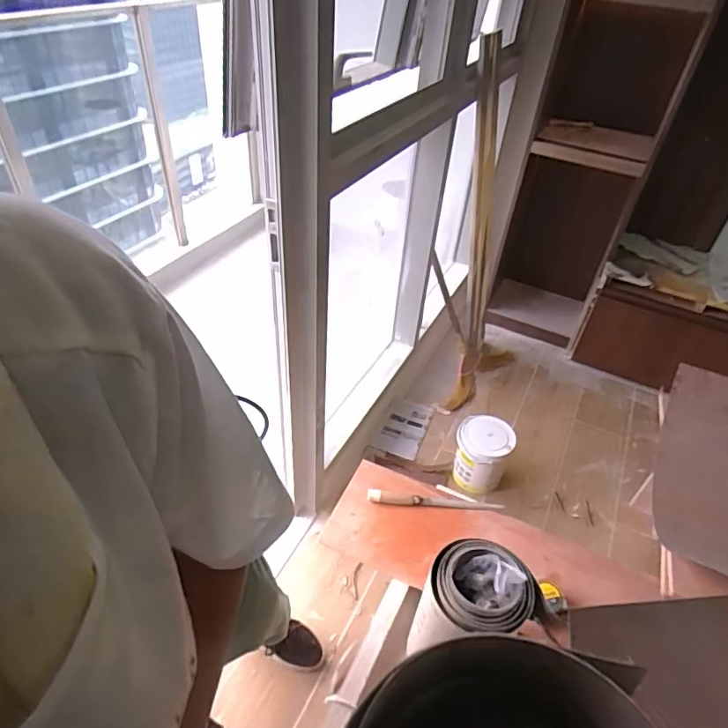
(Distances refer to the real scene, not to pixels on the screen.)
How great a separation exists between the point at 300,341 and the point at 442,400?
0.990 m

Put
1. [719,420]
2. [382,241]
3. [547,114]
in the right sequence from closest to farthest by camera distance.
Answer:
[719,420]
[382,241]
[547,114]

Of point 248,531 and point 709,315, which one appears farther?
point 709,315

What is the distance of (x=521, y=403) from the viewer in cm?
200.9

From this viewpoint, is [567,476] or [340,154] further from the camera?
[567,476]

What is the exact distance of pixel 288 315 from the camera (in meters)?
1.159

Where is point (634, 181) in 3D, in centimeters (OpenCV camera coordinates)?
(110.7, -75.0, 206.4)

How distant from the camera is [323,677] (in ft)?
4.142

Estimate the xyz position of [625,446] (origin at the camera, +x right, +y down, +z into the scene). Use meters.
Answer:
(1.017, 0.321, 1.959)

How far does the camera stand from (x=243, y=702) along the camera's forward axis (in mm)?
1211

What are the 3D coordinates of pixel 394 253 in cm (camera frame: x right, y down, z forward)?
(10.7, -38.8, 176.5)

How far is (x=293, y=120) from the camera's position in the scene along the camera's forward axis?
96.5 centimetres

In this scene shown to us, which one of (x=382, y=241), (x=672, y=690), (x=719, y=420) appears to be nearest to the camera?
(x=672, y=690)

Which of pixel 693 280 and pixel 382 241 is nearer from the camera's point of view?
pixel 382 241

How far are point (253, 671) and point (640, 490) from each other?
1376 millimetres

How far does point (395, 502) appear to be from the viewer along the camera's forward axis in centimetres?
116.0

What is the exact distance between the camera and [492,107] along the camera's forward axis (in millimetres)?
1791

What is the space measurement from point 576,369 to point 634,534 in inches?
33.61

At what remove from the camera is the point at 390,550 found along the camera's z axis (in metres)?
1.071

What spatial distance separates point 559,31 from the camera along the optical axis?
202.9 centimetres

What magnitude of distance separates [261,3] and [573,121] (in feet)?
6.248

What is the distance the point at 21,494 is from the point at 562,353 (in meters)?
2.432

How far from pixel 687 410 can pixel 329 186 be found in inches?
38.20
